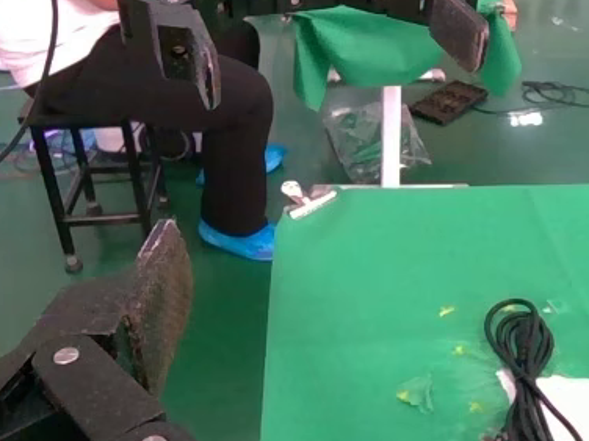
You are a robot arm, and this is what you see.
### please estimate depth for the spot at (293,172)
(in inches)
83.6 in

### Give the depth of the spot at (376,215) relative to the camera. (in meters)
0.871 m

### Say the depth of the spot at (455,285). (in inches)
29.6 in

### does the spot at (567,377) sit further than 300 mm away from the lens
yes

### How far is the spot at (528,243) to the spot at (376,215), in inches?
7.6 in

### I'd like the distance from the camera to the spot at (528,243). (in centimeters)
79.9 cm

